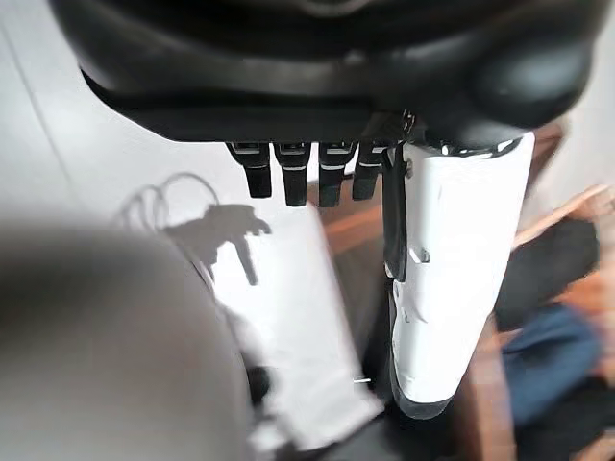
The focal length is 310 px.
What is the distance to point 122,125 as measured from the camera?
1.753 feet

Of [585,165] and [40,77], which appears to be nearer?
[40,77]

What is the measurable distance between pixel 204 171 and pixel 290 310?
316mm

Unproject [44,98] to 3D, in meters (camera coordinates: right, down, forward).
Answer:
(-0.434, -0.204, 0.497)

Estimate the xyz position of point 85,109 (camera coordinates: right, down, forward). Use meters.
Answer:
(-0.382, -0.191, 0.515)

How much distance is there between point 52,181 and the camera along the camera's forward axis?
1.633 feet

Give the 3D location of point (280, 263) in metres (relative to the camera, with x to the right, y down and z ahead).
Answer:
(-0.071, 0.076, 0.617)

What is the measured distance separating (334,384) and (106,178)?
59.2 cm

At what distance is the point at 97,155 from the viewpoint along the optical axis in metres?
0.519

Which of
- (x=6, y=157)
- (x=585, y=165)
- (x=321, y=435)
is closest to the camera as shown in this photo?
(x=6, y=157)

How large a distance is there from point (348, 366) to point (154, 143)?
0.587 meters

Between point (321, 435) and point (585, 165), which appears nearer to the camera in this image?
point (321, 435)

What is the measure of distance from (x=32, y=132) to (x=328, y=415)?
74.9 cm

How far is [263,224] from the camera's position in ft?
1.990

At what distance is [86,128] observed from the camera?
0.515 meters

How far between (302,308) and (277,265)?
0.104 meters

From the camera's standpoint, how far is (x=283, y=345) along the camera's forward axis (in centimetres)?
62.3

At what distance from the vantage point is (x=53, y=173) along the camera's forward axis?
0.498 metres

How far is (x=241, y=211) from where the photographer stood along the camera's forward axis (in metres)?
0.592

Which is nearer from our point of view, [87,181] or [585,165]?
[87,181]

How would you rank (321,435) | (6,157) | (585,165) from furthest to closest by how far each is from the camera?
(585,165), (321,435), (6,157)

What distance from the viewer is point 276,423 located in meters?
0.622

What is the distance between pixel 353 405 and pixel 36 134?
777mm
